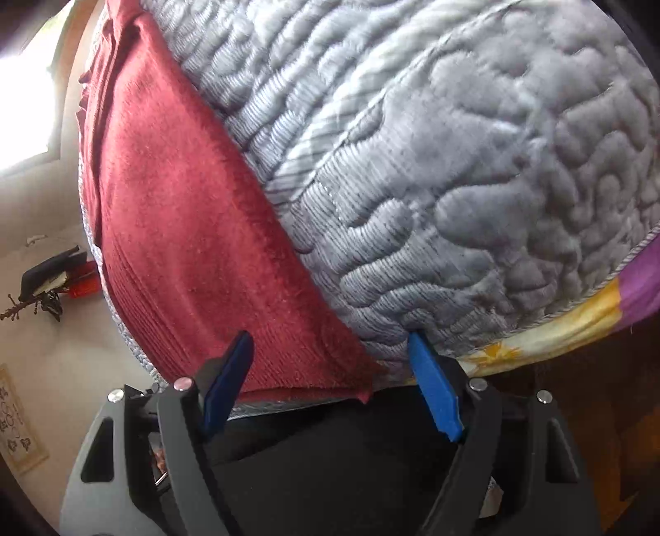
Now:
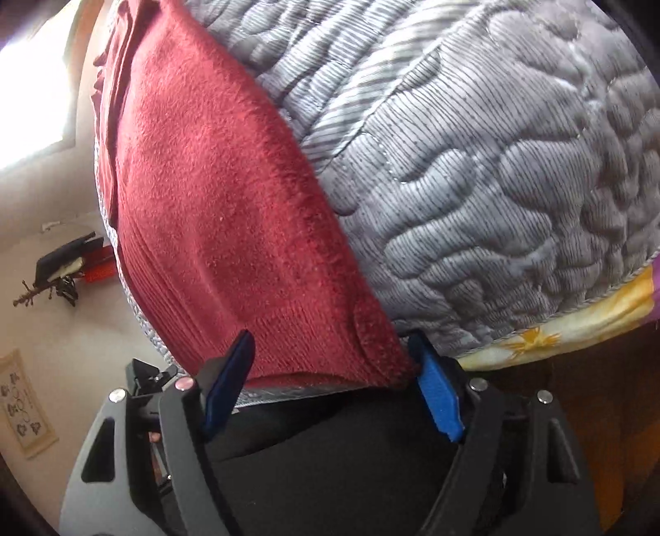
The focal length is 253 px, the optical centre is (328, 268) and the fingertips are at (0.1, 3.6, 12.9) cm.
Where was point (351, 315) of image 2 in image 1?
[319, 336]
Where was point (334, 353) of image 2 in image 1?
[308, 369]
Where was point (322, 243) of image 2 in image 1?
[287, 279]
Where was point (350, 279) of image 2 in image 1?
[314, 307]
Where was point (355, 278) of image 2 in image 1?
[315, 308]
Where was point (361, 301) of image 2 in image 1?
[326, 325]
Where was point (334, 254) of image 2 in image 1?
[298, 288]
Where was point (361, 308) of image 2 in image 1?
[327, 331]
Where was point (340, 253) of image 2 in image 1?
[303, 286]
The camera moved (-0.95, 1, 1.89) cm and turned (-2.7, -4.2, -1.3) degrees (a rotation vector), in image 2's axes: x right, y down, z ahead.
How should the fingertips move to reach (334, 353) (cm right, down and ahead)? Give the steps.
Same point in image 1: (308, 369)
Lens distortion: too large to triangulate
Depth by eye ~ 12.4 cm
Right of the camera ~ 0.3 cm
Down from the camera ~ 4.4 cm
Offset = (right, down, depth) - fingertips = (0.3, 4.4, 12.4) - (0.1, 3.6, 12.9) = (0.2, 0.8, -0.5) cm
Between the fingers? yes
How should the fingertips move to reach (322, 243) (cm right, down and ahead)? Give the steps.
Same point in image 1: (287, 279)
Lens distortion: small
Without the rotation = (287, 279) rotated by (2.7, 4.2, 1.3) degrees = (306, 266)
Shift in y = 266 - 243 = 23 px
Pixels from centre = 266 - 268 = -2 px
Depth = (focal length * move down - pixels from centre * move ahead) / shift = (253 * 1 - (-2) * 1.89) / 23 = (253 - (-3.78)) / 23 = 256.78 / 23 = 11.2 cm
Right of the camera = (x - centre x) * depth / focal length = (322 - 328) * 11.2 / 253 = -0.3 cm
Down from the camera = (y - centre y) * depth / focal length = (243 - 268) * 11.2 / 253 = -1.1 cm
Offset = (right, down, depth) - fingertips = (-0.3, -1.1, 11.2) - (0.1, 3.6, 12.9) = (-0.4, -4.7, -1.7) cm
Between the fingers? no
